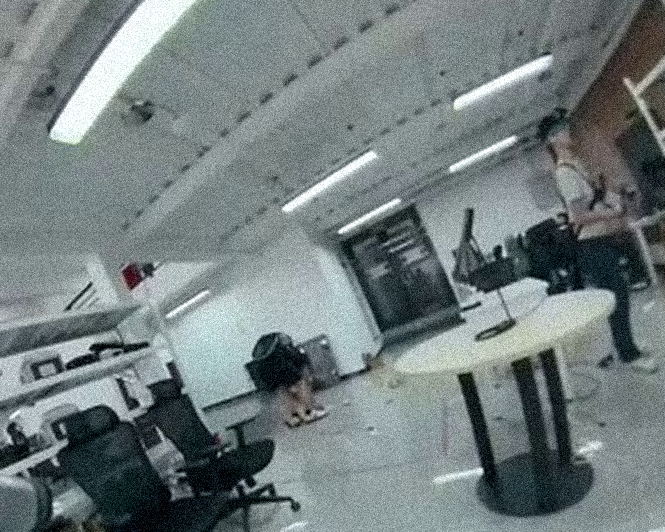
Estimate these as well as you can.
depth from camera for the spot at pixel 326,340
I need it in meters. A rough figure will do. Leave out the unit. 5.9
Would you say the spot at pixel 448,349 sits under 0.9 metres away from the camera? No.
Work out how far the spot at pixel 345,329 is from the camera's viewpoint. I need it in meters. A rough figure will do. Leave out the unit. 5.8
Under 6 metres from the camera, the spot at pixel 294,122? Yes.
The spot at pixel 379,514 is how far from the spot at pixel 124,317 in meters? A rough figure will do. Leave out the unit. 2.5
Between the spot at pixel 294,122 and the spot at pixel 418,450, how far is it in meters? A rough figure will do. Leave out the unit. 3.0
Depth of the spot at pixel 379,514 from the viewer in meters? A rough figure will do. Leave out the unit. 1.6
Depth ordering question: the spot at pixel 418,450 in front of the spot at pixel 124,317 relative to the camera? Yes.
